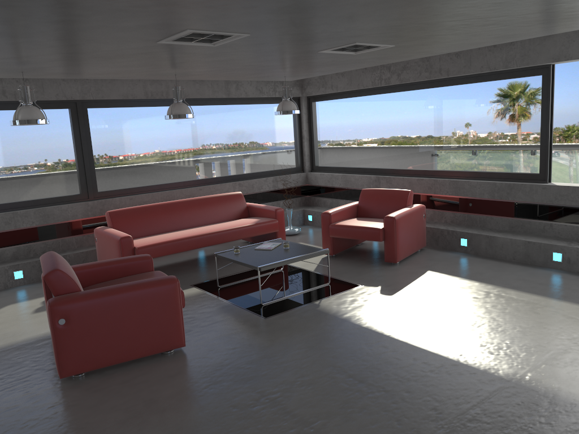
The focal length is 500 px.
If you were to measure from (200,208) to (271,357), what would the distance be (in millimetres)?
3990

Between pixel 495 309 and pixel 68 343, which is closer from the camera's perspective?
pixel 68 343

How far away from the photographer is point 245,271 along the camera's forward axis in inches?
267

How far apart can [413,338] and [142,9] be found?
333cm

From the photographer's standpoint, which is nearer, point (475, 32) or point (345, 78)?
point (475, 32)

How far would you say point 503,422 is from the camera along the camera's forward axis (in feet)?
10.2

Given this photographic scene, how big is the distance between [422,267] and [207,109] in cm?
463

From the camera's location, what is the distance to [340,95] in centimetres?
919

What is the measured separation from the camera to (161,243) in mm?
6490

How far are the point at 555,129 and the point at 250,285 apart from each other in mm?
19135

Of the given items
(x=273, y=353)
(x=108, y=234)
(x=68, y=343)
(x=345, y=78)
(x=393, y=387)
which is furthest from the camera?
(x=345, y=78)

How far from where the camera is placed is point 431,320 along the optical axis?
4.76m

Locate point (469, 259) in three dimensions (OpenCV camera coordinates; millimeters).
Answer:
(2397, 570, 6694)

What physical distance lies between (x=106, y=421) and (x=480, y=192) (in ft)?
18.8

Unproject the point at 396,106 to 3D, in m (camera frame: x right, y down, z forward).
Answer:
(1.77, -1.83, 8.30)

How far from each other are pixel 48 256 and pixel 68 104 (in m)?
3.66

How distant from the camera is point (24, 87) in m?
5.41

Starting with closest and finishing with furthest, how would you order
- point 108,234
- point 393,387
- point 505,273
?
1. point 393,387
2. point 505,273
3. point 108,234

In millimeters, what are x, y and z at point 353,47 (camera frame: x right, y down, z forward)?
(656, -1746, 5170)

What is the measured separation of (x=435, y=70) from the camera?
7.40 m

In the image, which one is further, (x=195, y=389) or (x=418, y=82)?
(x=418, y=82)

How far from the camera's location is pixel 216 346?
4459 mm

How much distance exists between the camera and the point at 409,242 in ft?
22.4
